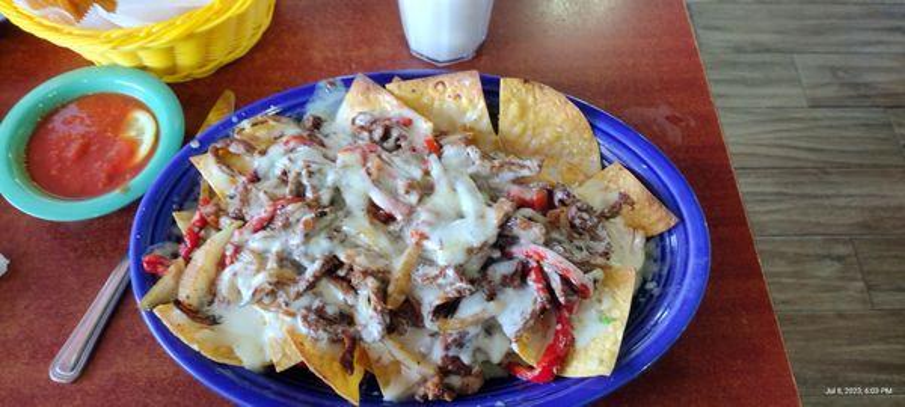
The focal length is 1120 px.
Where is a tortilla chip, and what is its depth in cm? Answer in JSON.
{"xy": [584, 327], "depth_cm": 63.9}
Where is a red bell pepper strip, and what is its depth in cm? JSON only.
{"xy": [555, 264], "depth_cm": 62.8}
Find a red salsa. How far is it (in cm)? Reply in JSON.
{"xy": [89, 146], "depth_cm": 72.6}
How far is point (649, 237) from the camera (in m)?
0.682
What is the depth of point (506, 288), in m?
0.637
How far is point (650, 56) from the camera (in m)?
0.823
